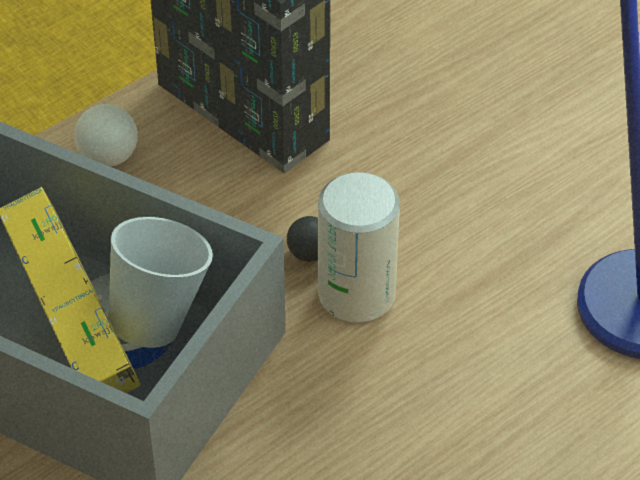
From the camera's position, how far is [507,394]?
1.48m

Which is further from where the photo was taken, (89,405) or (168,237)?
(168,237)

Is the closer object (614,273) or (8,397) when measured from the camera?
(8,397)

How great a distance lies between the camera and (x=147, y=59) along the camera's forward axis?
106.23 inches

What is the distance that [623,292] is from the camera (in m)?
1.53

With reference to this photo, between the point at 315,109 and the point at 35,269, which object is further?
the point at 315,109

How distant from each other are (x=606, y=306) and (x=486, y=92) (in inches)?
11.38

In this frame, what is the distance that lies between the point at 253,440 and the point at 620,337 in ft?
1.03

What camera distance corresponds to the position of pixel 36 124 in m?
2.61

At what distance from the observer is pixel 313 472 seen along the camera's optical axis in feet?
4.70

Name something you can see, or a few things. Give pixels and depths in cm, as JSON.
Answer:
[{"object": "can", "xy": [357, 246], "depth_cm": 145.6}, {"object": "ball", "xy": [304, 238], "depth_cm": 155.0}]

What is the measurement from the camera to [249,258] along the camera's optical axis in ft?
4.79

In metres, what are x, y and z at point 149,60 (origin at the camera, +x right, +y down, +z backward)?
(-0.253, -0.267, -2.697)

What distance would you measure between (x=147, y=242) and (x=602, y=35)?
1.815 ft

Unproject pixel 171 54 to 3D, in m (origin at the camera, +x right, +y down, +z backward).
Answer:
(-0.137, -0.171, -1.674)

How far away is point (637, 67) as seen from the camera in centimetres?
131.8

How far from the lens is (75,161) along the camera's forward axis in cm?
149.3

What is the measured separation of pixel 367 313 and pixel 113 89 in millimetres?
1218
